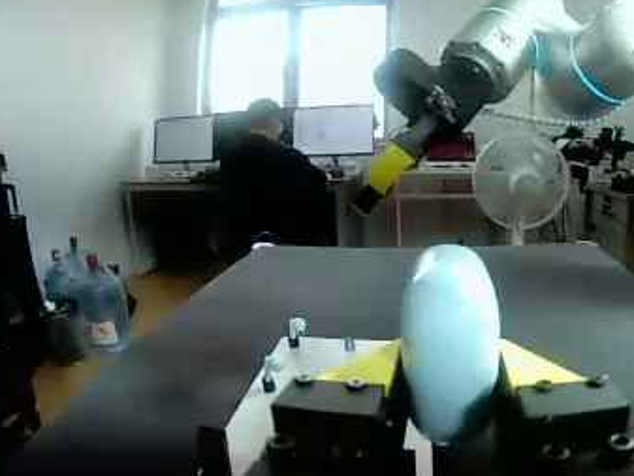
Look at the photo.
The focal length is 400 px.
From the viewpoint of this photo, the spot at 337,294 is 55 centimeters away.
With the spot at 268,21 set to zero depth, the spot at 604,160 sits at -135 centimeters.
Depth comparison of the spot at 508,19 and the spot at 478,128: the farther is the spot at 478,128.
